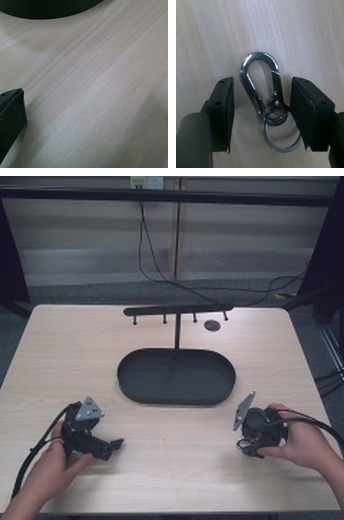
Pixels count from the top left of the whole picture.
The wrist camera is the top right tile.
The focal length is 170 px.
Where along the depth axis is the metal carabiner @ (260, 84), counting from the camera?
11.2 centimetres

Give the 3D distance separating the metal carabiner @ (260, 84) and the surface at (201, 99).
4.0 centimetres

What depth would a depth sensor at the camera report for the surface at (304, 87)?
8.3 centimetres

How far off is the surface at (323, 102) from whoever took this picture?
7.1 centimetres

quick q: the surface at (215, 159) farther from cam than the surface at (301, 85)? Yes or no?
Yes

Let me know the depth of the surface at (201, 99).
10.9 centimetres

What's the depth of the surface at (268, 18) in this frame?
10.6 centimetres

